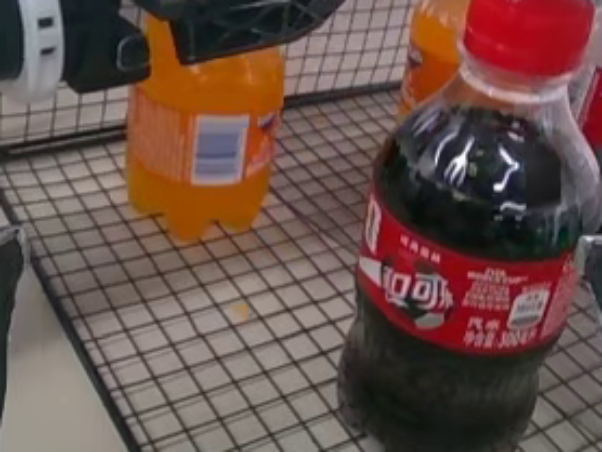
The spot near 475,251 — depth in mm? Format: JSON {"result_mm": 230}
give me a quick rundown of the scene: Several plastic drink bottles are standing in a black wire mesh basket or rack. A dark soda with a red cap and red label is in front on the right, with orange drinks further back. Part of a black and white device reaches in at the top left.
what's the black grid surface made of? It looks like black-coated metal wire mesh.
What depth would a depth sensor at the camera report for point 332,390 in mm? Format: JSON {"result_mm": 308}
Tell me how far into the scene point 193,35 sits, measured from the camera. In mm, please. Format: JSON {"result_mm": 270}
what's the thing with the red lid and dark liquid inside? a bottle of cola
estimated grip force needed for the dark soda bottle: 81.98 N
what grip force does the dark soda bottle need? 81.98 N
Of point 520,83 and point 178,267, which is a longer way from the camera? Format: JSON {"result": "point 178,267"}
